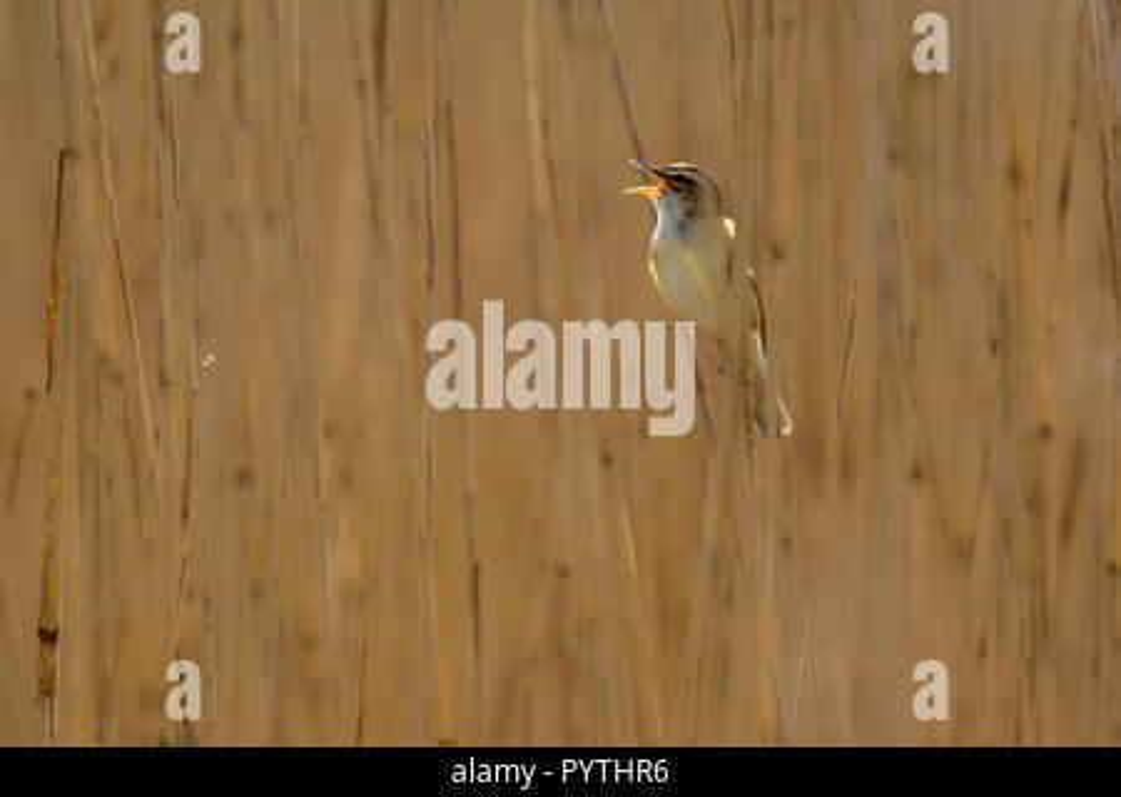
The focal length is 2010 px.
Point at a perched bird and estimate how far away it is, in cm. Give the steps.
Location: (708, 275)
Opposite edges: (658, 165), (778, 434)
Apparent span = sqrt((778 - 658)^2 + (434 - 165)^2) = 295 px
True span: about 11.9 cm
Depth = focal length * true span / apparent span = 2010 * 11.9 / 295 = 81.1 cm
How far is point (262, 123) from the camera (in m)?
0.730
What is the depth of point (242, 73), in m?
0.735
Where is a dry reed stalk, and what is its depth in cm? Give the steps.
Location: (56, 471)
Opposite edges: (46, 740), (61, 148)
Apparent span = sqrt((61 - 46)^2 + (740 - 148)^2) = 592 px
True span: about 21.8 cm
Depth = focal length * true span / apparent span = 2010 * 21.8 / 592 = 74.0 cm
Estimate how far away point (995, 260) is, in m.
0.755
